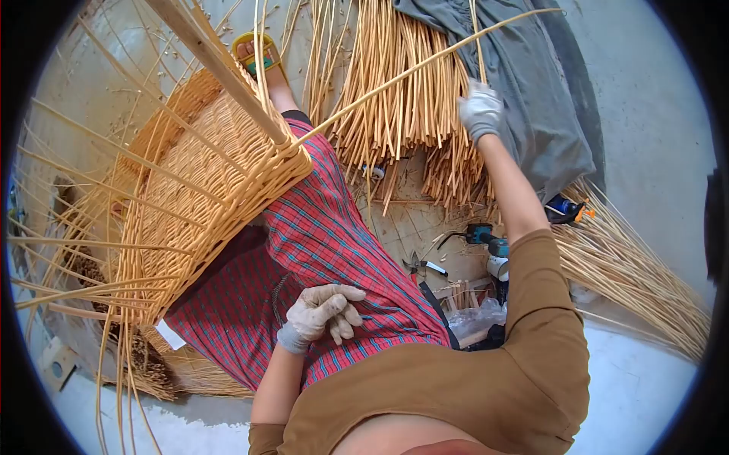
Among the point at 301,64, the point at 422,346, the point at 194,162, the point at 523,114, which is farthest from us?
the point at 301,64

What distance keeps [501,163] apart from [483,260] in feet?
1.92

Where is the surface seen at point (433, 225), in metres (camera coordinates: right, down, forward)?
(0.232, -0.006, 0.778)

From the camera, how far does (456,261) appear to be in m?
0.83

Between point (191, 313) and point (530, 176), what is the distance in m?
1.03

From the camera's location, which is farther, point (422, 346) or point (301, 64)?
point (301, 64)

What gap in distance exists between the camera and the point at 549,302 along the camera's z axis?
200 mm

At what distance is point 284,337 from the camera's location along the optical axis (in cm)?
33.5

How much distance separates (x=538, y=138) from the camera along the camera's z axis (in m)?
0.56

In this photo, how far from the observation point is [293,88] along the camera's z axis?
0.59m

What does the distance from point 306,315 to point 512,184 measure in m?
0.40

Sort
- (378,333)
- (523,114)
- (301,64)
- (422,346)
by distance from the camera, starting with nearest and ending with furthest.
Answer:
(422,346), (378,333), (523,114), (301,64)

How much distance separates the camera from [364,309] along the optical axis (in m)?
0.36

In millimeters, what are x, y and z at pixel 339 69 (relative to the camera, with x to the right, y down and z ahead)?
(-79, -479, 592)

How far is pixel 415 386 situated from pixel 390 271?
22.0 centimetres

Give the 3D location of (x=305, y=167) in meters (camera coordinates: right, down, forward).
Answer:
(-0.083, -0.082, 0.306)

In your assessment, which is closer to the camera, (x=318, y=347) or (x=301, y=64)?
(x=318, y=347)

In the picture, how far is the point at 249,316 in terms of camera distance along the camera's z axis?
451mm

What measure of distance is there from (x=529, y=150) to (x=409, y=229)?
48.8 cm

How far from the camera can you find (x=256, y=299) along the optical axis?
484mm

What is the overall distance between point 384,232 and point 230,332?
54.3 centimetres

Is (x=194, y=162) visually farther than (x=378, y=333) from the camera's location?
Yes

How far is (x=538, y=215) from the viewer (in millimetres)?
300
